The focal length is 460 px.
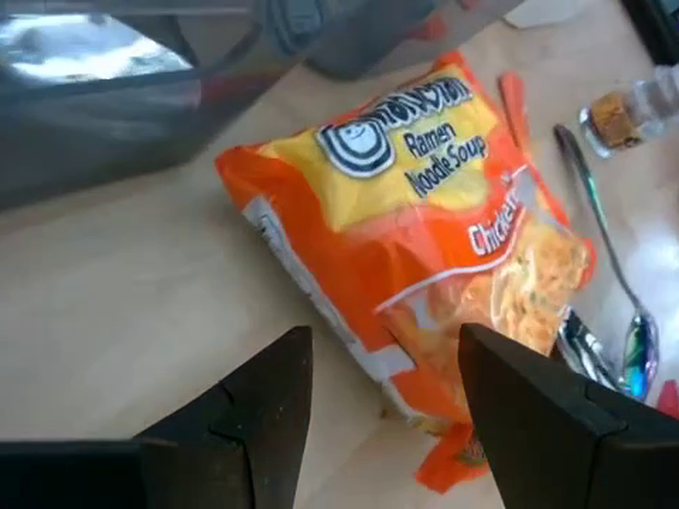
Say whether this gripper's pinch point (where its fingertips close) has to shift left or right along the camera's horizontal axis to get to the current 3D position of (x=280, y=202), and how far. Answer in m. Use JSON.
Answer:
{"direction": "left", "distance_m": 0.025}

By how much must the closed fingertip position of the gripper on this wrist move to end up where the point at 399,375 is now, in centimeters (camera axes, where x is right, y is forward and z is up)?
(0.5, 0.3, -1.0)

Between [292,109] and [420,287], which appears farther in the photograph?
[292,109]

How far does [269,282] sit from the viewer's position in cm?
13.2

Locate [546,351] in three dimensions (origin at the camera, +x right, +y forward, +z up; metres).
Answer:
(0.064, 0.140, -0.030)

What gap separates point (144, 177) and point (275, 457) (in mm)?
82

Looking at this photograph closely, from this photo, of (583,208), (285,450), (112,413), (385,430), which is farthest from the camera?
(583,208)

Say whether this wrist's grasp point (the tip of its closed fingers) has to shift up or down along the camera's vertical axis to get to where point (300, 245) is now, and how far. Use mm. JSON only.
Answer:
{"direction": "up", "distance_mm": 22}

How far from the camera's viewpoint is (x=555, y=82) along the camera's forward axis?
12.14 inches

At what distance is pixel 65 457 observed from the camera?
35 mm

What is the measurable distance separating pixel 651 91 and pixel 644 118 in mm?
16

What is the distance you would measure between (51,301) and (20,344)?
1.0 cm

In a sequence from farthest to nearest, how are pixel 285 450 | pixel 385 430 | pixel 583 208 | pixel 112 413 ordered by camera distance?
pixel 583 208
pixel 385 430
pixel 112 413
pixel 285 450

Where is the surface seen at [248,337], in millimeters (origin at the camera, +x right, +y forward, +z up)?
(-24, 123, -22)

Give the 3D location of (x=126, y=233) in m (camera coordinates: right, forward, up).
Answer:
(-0.052, 0.113, 0.005)

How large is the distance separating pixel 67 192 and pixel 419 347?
0.298ft

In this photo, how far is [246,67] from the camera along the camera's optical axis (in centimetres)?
9.5

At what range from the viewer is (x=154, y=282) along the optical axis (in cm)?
11.3

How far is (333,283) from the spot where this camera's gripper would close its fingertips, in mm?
18

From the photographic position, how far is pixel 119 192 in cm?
11.5

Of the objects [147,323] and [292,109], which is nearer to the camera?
[147,323]

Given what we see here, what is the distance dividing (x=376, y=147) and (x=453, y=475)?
87 mm

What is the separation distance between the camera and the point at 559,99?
0.995 ft

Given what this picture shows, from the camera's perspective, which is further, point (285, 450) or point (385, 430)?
point (385, 430)

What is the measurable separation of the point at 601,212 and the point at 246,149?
257 millimetres

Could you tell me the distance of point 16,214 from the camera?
0.100 m

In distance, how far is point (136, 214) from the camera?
0.116 m
